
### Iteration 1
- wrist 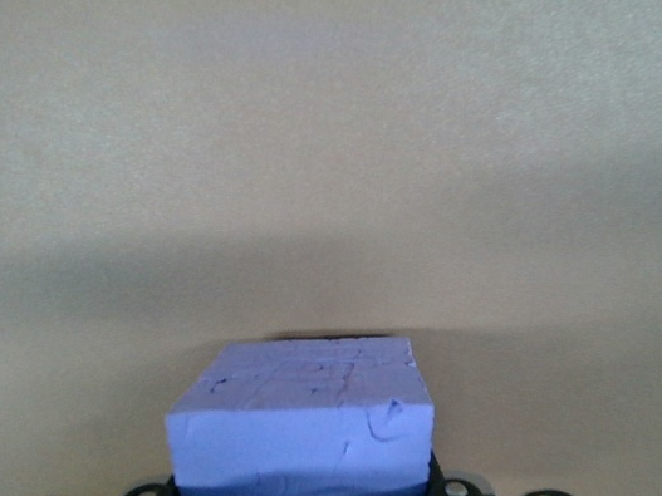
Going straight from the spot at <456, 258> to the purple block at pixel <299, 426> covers 90 millimetres.
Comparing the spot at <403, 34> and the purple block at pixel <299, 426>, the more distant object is the spot at <403, 34>.
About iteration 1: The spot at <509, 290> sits 173 millimetres from the camera.

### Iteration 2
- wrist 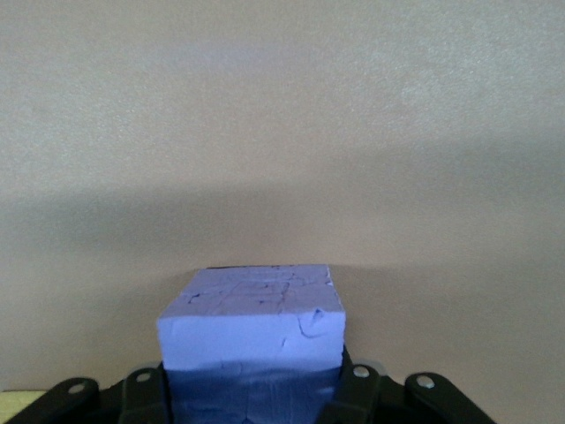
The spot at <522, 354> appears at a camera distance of 173 millimetres.
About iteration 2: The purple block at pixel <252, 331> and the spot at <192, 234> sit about 73 millimetres from each other.
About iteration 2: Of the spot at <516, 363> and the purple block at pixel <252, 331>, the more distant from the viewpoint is the spot at <516, 363>.
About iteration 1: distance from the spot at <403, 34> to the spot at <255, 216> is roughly 80 millimetres
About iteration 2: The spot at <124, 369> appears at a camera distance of 184 millimetres.
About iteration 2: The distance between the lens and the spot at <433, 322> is 171 millimetres.
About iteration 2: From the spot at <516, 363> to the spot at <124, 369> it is 206 millimetres.
